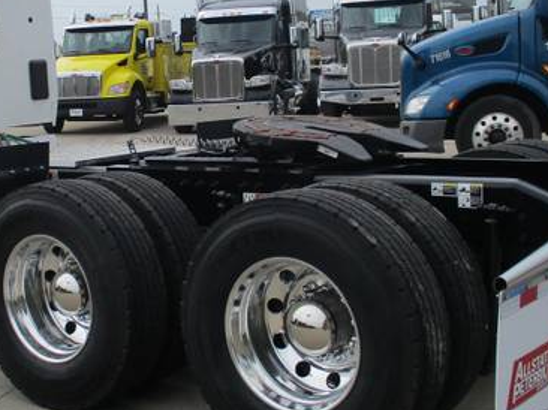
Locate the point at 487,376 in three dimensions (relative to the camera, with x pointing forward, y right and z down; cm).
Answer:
(490, 106, 85)

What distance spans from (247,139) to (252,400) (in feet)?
4.85

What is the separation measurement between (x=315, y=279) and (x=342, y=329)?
8.6 inches

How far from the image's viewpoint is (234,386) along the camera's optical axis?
3.79 metres

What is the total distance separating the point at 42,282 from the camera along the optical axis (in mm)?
4578

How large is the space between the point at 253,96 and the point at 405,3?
3774 millimetres

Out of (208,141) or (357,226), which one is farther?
(208,141)

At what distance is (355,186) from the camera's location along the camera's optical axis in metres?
3.78

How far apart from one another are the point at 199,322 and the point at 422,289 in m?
0.97

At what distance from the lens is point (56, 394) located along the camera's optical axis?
436 cm

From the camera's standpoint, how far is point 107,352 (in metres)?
4.15

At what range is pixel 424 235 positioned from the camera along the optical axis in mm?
3547

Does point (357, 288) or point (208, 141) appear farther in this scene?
point (208, 141)

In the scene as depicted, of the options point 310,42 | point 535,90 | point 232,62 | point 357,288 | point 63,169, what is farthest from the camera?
point 310,42

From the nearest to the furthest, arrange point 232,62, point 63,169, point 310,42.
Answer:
point 63,169, point 232,62, point 310,42

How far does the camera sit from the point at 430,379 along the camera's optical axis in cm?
338

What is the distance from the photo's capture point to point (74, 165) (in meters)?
5.43

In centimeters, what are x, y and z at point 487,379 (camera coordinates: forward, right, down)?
(488, 105, 86)

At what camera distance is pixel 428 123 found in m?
11.7

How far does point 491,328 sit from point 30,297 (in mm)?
2170

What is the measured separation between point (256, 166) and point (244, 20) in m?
14.4

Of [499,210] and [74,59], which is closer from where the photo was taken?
[499,210]

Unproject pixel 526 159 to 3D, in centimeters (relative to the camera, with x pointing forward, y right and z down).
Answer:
(520, 135, -25)
